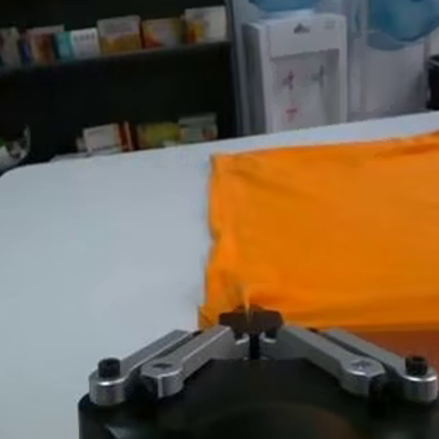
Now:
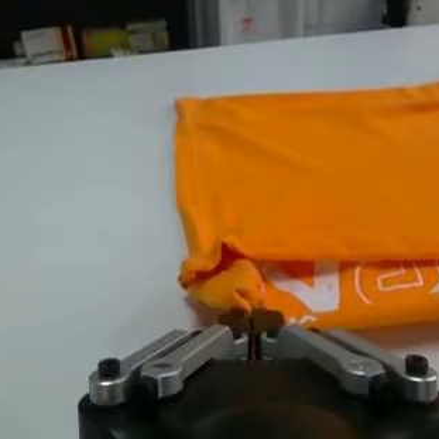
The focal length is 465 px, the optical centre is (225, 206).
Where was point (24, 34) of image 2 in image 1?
[86, 131]
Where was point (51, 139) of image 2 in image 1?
[100, 220]
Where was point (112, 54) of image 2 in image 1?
[163, 145]
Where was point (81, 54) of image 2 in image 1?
[135, 146]
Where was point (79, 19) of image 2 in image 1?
[136, 115]
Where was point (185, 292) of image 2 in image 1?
hidden
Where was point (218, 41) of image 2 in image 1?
[263, 130]
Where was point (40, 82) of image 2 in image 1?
[94, 170]
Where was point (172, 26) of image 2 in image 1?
[221, 119]
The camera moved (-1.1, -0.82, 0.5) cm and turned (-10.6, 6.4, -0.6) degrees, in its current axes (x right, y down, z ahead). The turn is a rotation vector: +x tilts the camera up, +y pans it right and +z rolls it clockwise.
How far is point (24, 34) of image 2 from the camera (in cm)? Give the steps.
Same point in image 1: (86, 131)
Lens distortion: small
Corrected for the turn = (86, 131) rotated by (10.6, -6.4, 0.6) degrees = (20, 32)
Parallax in x = 20 − 24 = -4 px, too small to triangulate
Depth ≈ 161.9 cm
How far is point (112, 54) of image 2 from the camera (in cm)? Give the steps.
Same point in image 1: (163, 145)
Lens distortion: small
Corrected for the turn = (163, 145) rotated by (10.6, -6.4, 0.6) degrees = (106, 51)
Parallax in x = 106 − 112 = -6 px, too small to triangulate
Depth ≈ 165.9 cm
